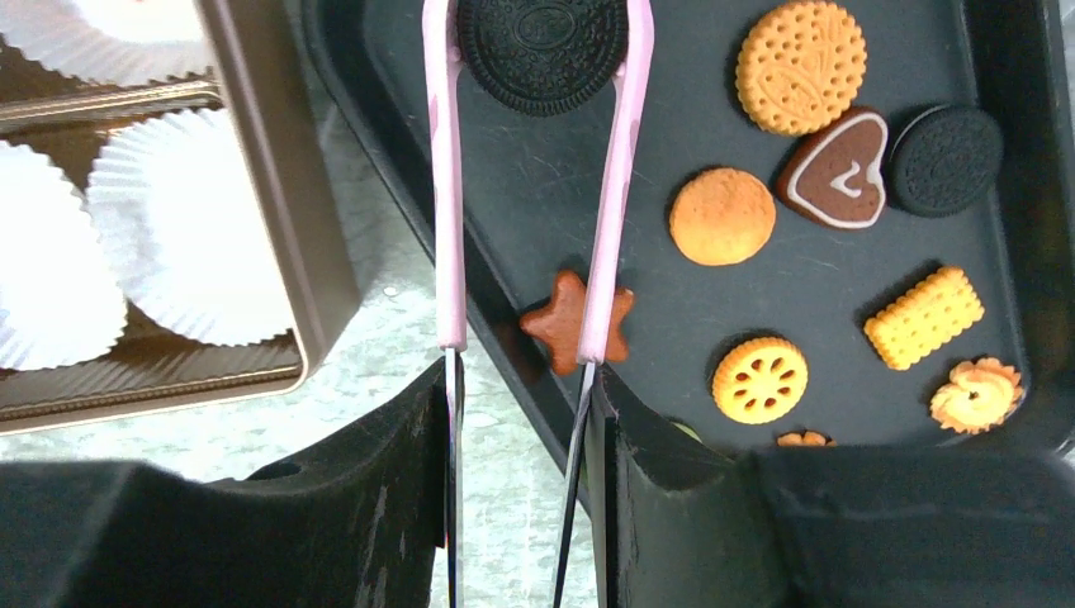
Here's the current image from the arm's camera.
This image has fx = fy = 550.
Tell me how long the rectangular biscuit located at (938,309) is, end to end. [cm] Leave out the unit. 4.9
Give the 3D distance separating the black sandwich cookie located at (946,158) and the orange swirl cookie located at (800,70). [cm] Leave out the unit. 7.4
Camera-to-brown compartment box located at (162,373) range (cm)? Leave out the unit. 20.2
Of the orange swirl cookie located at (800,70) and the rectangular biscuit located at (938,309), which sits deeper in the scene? rectangular biscuit
